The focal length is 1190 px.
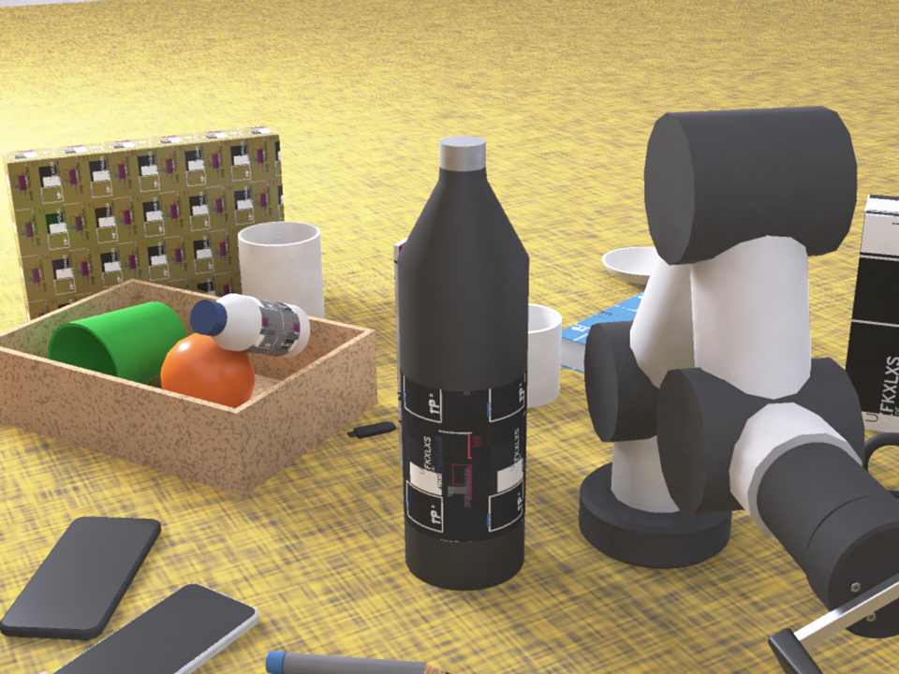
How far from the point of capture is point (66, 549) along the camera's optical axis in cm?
88.1

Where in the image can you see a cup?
[125, 339]

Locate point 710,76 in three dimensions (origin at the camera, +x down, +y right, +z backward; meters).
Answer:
(-0.595, 0.595, -2.724)

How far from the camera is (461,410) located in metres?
0.79

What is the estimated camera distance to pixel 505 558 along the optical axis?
0.84 meters

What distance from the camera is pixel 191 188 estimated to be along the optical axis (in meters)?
1.31

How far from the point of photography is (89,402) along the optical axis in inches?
40.37

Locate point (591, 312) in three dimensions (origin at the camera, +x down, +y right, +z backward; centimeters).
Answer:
(-2.8, 16.0, -134.6)

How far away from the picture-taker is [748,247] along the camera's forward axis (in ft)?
2.19

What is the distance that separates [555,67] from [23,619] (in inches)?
89.49

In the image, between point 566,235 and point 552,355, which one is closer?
point 552,355

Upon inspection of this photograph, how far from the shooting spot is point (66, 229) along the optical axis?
1265mm

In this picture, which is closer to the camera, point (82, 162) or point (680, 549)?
point (680, 549)

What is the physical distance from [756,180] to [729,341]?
9.3 cm

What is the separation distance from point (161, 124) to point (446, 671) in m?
1.75

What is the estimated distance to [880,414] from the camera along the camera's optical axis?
3.470 ft

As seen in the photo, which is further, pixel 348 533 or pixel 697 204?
pixel 348 533

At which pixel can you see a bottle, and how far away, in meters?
(252, 325), 1.022 meters

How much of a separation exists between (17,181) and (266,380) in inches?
13.28
